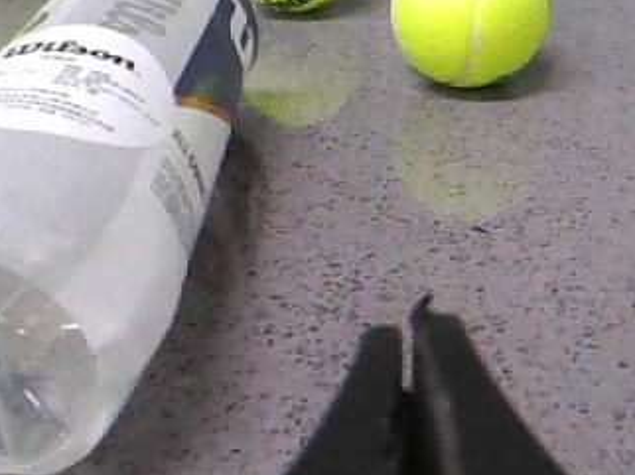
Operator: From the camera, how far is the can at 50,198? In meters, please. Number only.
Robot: 0.214
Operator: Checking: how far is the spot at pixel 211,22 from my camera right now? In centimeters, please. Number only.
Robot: 31.4
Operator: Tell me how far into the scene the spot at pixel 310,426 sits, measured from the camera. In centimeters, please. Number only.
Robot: 24.2
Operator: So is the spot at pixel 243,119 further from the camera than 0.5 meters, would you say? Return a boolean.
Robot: false
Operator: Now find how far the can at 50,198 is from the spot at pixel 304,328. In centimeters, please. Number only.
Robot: 8.7
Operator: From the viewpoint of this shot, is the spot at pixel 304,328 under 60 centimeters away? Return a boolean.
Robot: true
